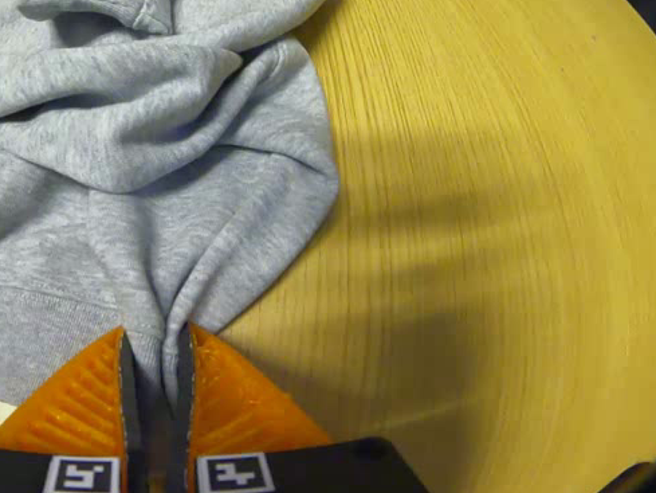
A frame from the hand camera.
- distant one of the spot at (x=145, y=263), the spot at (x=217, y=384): the spot at (x=145, y=263)
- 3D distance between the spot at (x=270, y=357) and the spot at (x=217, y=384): 1.8 in
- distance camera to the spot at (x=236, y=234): 6.3 in
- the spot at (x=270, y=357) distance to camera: 6.1 in
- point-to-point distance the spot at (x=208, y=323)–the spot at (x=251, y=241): 1.5 in
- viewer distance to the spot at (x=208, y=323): 5.9 in
